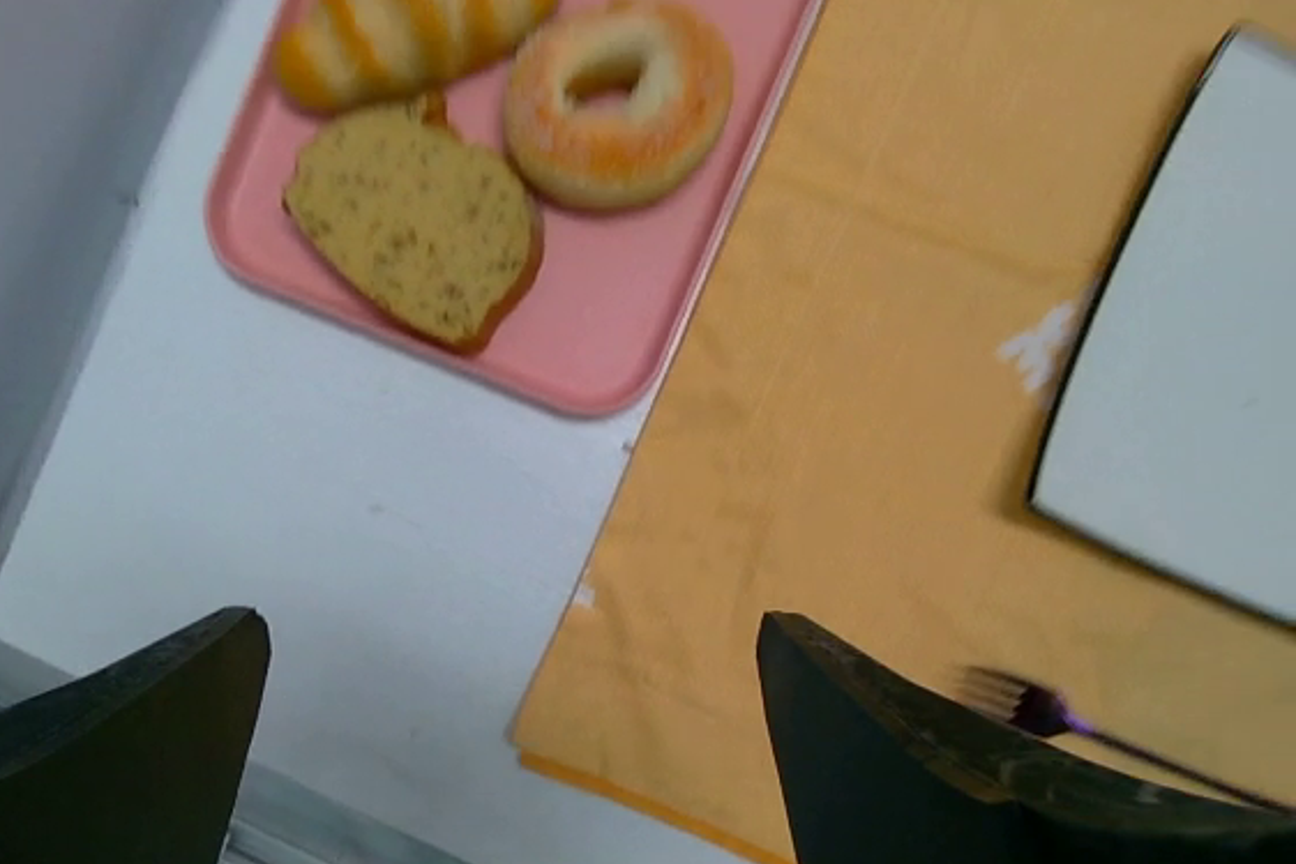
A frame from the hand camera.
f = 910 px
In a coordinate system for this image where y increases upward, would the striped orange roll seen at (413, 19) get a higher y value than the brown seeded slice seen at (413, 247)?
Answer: yes
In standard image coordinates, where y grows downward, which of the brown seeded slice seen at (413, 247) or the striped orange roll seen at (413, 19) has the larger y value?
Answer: the brown seeded slice
